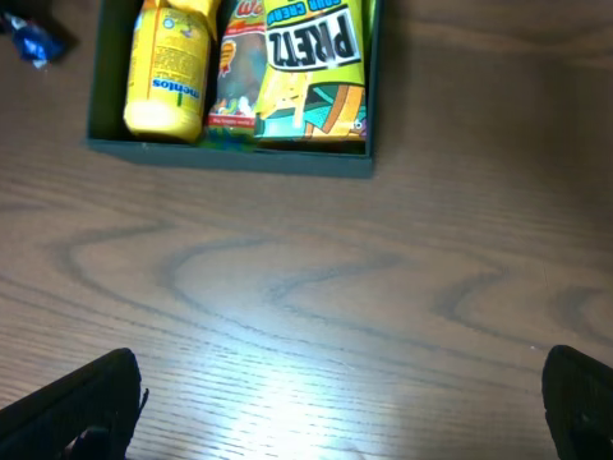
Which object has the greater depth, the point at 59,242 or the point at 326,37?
The point at 59,242
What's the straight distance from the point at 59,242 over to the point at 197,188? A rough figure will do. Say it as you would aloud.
Thirteen centimetres
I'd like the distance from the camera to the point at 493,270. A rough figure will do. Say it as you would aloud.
Thirty-three centimetres
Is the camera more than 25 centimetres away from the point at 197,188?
Yes
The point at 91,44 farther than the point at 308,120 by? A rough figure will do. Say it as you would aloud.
Ten centimetres
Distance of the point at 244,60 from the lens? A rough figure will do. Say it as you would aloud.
Thirty-two centimetres
